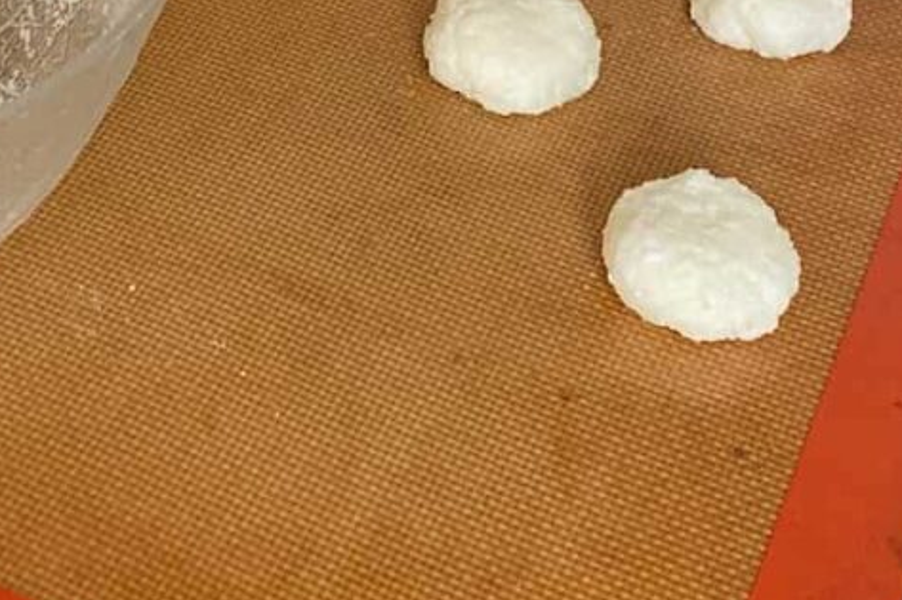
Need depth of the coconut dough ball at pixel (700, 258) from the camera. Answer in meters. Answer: 0.70 meters
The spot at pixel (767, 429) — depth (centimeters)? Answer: 69 centimeters
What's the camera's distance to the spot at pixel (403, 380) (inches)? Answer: 27 inches
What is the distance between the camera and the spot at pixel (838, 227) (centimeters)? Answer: 73 centimeters
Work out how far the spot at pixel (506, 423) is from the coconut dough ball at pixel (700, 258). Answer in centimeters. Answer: 6 centimeters
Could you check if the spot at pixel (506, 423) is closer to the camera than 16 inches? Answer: nope
